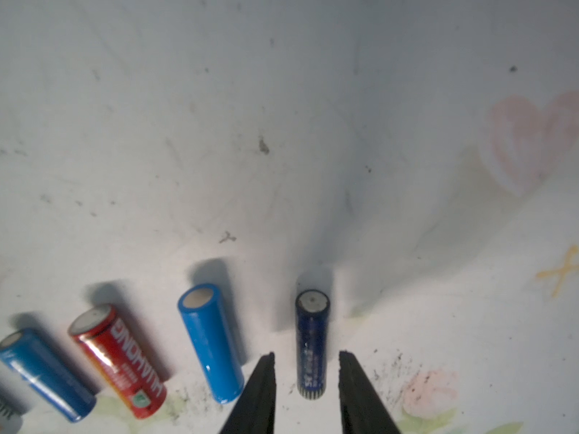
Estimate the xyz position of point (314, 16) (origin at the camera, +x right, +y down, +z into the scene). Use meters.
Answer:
(0.007, -0.047, 0.063)

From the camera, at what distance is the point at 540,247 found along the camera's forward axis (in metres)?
0.10

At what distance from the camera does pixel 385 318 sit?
105 millimetres

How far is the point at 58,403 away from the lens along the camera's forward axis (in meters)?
0.10

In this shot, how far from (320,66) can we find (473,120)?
0.166ft

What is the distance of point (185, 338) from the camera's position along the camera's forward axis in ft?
0.34

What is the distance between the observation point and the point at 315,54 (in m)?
0.07

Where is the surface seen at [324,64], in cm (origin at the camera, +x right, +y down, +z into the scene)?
(1.0, -3.9, 6.7)

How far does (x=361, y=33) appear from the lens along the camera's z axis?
64 millimetres

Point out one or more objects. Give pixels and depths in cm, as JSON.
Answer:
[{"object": "slim navy battery", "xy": [311, 342], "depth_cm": 9.3}]

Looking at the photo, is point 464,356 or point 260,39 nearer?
point 260,39

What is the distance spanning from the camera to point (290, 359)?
0.365ft

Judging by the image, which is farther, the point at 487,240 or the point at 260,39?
the point at 487,240

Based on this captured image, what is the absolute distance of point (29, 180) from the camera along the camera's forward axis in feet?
0.24

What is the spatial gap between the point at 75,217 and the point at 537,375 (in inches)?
9.14

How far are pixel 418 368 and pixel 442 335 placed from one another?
0.02 metres

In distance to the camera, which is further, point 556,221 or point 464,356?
point 464,356

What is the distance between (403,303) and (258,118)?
90mm
